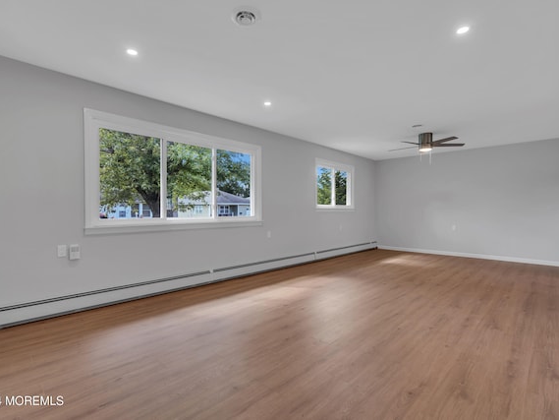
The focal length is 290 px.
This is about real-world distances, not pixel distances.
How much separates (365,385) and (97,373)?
1.95 meters

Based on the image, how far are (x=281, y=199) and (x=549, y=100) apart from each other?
439cm

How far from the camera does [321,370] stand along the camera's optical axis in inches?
86.3

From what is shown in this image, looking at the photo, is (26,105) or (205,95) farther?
(205,95)

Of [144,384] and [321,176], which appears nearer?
[144,384]

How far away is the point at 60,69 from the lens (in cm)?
321

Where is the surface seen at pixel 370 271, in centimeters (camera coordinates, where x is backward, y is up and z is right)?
(-567, -121, 179)

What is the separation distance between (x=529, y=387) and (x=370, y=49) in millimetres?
2963

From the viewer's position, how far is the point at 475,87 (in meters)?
3.59

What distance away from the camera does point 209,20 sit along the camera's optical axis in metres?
2.34

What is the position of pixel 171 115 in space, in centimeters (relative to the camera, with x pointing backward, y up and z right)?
(-426, 138, -158)

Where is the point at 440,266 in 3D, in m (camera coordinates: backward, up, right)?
(-6.28, -1.21, 3.49)

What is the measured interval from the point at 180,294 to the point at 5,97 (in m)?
2.96

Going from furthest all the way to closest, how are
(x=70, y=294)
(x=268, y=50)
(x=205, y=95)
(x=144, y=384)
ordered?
(x=205, y=95) → (x=70, y=294) → (x=268, y=50) → (x=144, y=384)

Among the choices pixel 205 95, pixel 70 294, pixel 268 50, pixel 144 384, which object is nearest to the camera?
pixel 144 384

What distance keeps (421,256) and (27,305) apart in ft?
25.8

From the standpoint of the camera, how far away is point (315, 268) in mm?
6065

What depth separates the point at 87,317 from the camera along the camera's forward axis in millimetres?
3245

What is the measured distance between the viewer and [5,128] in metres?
2.97

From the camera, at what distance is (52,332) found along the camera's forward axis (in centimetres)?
285

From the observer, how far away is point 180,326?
3.03m

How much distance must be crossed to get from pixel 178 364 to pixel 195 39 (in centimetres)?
275

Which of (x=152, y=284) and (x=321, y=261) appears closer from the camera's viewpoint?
(x=152, y=284)
